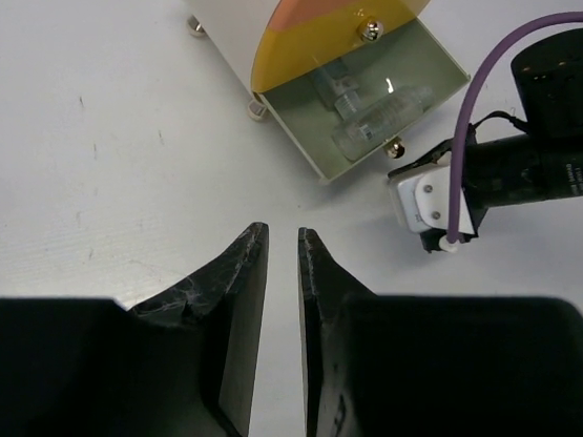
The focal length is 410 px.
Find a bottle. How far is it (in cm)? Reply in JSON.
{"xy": [361, 132], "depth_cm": 39.1}
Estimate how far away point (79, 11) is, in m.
0.452
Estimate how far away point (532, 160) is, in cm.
29.1
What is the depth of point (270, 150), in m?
0.453
